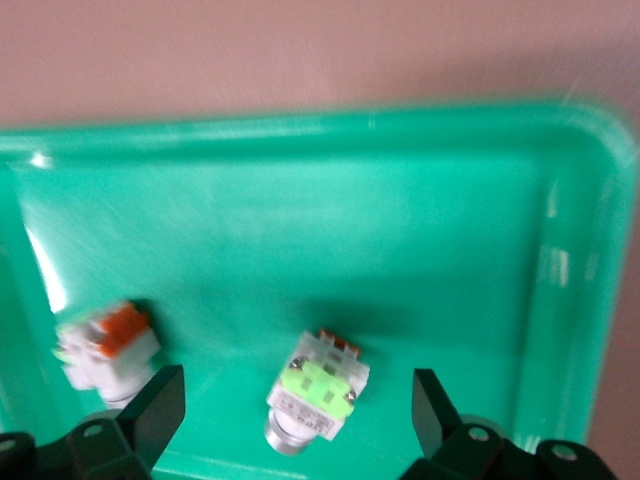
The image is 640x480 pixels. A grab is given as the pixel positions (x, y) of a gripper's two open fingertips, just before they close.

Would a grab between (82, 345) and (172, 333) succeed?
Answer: Yes

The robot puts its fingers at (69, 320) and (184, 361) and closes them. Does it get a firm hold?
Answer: Yes

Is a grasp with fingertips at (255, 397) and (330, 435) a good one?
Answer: Yes

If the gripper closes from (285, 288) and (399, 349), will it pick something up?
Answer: No

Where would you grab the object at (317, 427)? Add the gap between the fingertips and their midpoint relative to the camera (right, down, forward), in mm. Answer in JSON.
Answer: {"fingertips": [[265, 356], [361, 412]], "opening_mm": 59, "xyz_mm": [-5, 75, 206]}

